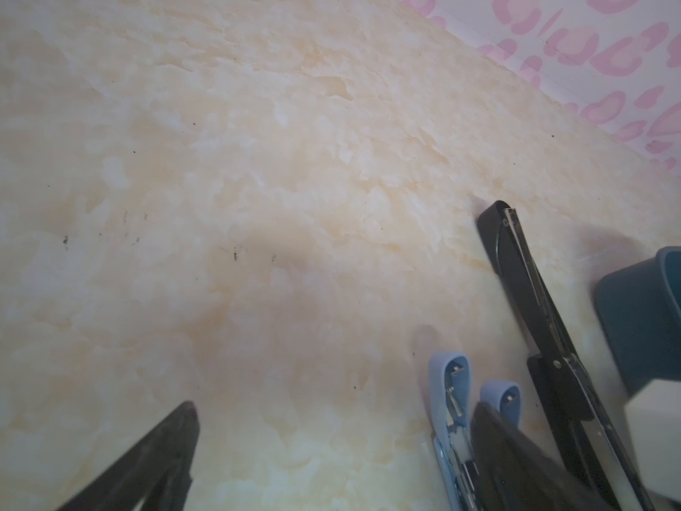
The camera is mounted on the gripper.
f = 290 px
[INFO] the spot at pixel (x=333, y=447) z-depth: 179 mm
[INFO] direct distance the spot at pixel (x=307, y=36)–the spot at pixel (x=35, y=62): 231 mm
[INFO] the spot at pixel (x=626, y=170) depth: 488 mm
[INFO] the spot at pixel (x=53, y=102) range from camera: 187 mm
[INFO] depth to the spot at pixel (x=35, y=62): 191 mm
